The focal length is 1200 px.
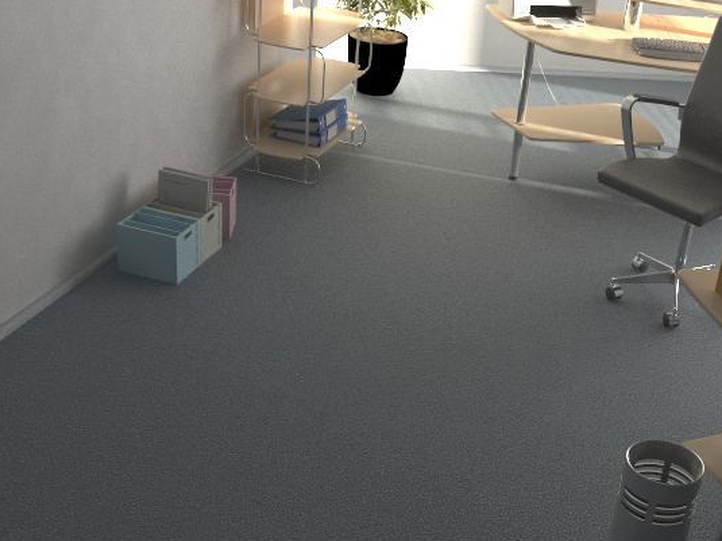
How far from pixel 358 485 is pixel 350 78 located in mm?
2673

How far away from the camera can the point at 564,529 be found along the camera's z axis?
3383mm

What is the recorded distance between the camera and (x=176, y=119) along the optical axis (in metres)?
5.06

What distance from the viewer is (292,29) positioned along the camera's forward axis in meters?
5.48

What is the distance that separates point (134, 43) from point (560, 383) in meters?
2.03

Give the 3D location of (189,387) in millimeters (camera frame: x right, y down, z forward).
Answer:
(-555, 385, 3947)

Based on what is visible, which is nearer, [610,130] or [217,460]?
[217,460]

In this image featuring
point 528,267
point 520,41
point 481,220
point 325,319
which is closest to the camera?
point 325,319

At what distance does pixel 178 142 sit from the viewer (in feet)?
16.8

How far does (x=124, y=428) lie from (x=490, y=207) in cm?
231

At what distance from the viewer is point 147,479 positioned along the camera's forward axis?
11.5ft

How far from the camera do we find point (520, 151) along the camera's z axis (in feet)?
18.7

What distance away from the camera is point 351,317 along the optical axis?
4437mm

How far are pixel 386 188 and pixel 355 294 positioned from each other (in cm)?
108

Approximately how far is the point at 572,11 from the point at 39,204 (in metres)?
2.69

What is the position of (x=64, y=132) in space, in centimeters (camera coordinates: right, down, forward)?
(-102, -47, 430)

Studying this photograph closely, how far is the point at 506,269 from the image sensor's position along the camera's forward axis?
489 centimetres

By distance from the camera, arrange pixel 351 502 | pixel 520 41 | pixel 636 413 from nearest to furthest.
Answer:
1. pixel 351 502
2. pixel 636 413
3. pixel 520 41

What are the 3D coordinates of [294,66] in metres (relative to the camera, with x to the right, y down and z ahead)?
(-0.31, -0.96, 5.81)

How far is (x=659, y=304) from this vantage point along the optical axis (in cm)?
470

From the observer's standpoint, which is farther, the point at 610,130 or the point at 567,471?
the point at 610,130

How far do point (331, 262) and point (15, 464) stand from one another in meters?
1.68

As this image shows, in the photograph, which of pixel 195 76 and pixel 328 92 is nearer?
pixel 195 76
